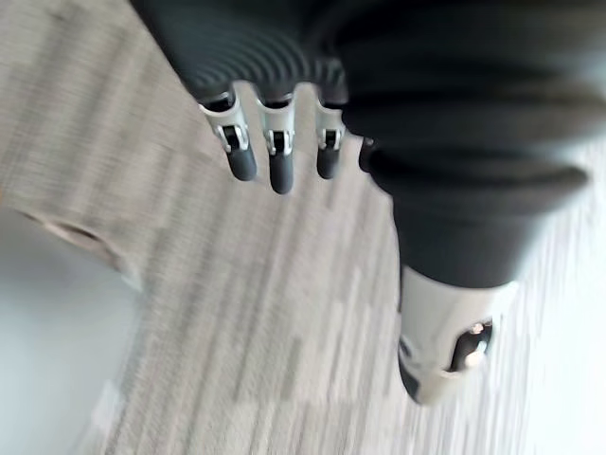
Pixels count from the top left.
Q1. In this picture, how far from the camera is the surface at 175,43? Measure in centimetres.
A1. Somewhere near 7.5 cm.

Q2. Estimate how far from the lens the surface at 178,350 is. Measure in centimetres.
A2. About 55.7 cm.

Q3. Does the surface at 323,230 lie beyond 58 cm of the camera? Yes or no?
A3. Yes.

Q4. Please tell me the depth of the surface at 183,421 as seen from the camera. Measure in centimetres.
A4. 55.8 cm from the camera.

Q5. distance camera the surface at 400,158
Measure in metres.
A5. Its depth is about 0.064 m.

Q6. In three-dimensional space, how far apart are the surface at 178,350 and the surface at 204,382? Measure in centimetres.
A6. Just about 8.9 cm.

